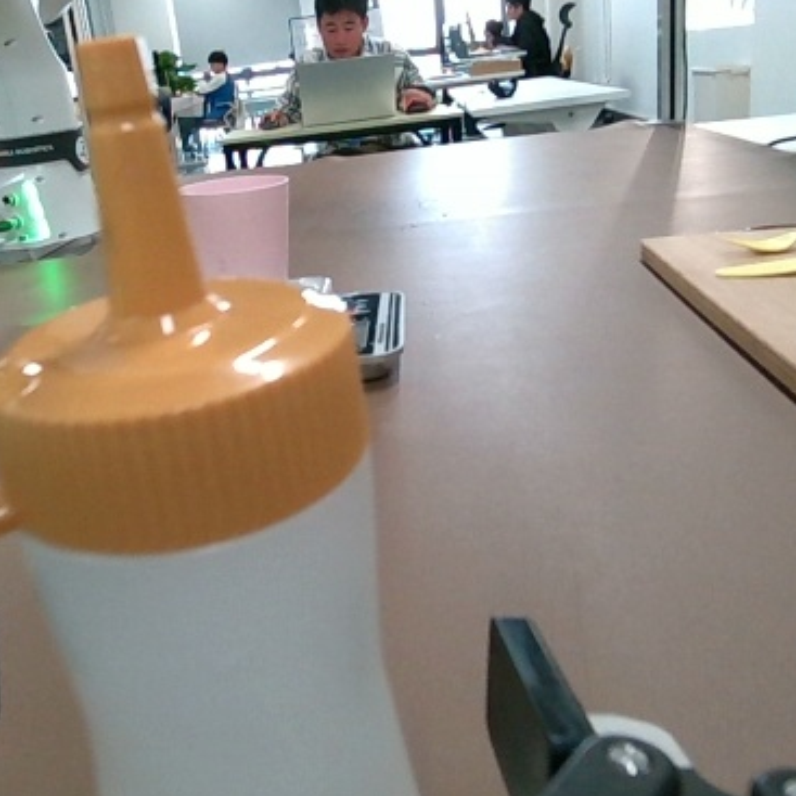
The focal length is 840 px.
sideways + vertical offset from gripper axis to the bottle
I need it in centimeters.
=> 0.4 to the left, then 5.6 up
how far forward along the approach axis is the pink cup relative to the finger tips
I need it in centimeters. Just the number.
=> 38.2
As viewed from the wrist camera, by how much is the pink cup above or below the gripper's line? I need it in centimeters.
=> 8.8 up
